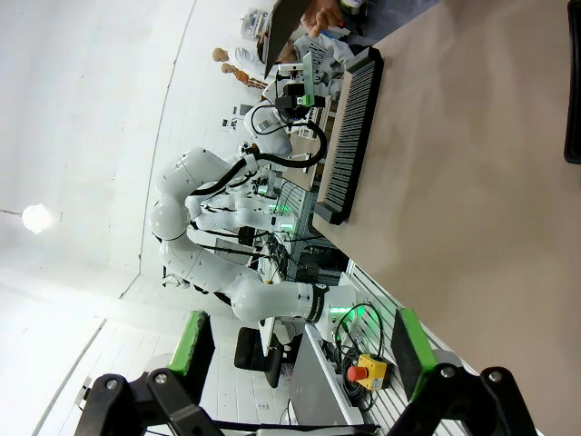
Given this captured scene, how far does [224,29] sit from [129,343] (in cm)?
489.0

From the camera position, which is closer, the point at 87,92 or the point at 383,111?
the point at 383,111

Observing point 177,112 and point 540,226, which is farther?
point 177,112

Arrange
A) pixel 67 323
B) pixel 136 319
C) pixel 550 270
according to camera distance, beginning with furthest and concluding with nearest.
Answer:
pixel 136 319 → pixel 67 323 → pixel 550 270

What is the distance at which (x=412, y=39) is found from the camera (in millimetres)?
620

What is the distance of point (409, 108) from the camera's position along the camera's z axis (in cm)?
61.1

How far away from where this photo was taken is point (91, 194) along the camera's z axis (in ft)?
15.55

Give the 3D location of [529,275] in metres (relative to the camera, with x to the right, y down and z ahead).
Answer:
(0.260, 0.055, 0.289)

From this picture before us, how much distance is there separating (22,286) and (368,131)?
4870 mm

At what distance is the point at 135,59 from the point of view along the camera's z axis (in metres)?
4.44

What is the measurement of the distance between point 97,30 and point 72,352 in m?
4.93

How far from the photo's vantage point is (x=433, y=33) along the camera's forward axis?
0.54m

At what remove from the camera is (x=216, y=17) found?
459.7cm

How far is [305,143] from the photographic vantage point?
7.245 ft

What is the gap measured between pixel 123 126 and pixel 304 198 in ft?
13.49

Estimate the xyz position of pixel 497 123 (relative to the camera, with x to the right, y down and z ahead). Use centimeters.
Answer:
(27.8, -13.9, 36.9)

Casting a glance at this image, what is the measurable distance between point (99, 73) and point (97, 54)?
0.34m

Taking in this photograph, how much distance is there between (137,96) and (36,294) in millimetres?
3393

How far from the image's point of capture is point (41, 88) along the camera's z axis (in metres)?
4.04

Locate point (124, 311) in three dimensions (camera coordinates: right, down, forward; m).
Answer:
(-2.271, 1.161, 3.930)

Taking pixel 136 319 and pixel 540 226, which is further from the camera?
pixel 136 319

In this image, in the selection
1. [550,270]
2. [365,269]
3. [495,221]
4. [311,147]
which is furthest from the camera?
[311,147]

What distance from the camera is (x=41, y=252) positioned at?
4.55 metres
